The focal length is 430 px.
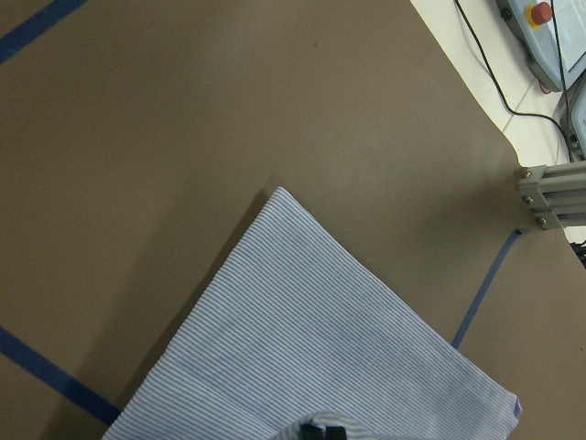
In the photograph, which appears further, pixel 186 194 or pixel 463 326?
pixel 463 326

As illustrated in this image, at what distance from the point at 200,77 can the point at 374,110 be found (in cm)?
15.2

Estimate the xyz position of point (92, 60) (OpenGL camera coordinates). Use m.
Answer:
(-0.121, 0.097, -0.255)

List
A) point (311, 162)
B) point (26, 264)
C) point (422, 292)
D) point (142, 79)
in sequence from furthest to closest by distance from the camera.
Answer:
1. point (422, 292)
2. point (311, 162)
3. point (142, 79)
4. point (26, 264)

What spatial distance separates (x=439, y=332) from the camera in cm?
38.6

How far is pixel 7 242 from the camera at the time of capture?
22.9 cm

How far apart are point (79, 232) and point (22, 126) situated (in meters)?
0.066

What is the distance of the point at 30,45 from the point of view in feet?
0.785

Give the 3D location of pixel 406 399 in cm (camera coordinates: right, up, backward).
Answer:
(9.4, -14.8, -35.7)

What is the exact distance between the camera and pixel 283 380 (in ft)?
1.003

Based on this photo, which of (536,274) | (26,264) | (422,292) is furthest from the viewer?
(536,274)

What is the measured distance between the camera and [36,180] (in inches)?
9.34

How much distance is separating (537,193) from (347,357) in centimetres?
26.2

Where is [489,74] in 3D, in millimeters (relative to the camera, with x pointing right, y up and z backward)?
(280, 211, -608)

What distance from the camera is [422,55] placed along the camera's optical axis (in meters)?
0.394

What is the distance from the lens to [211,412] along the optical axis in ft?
0.911

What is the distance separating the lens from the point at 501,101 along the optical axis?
0.620 m

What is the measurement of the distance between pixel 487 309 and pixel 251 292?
10.08 inches

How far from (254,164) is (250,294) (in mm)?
92

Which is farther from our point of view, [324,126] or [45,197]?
[324,126]

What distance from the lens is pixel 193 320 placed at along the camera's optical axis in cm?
27.6

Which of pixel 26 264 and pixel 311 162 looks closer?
pixel 26 264

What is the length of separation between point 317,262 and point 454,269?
0.154 metres
